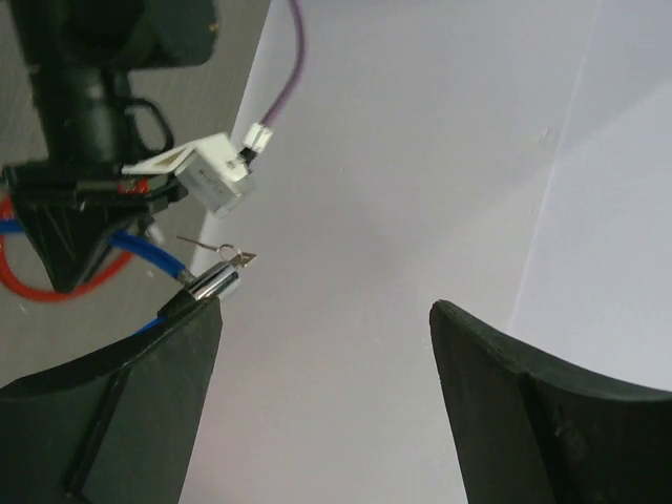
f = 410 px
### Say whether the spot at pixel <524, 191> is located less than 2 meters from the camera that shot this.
yes

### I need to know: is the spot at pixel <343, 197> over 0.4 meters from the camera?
yes

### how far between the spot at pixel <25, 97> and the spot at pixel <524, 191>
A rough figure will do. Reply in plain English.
About 0.70 meters.

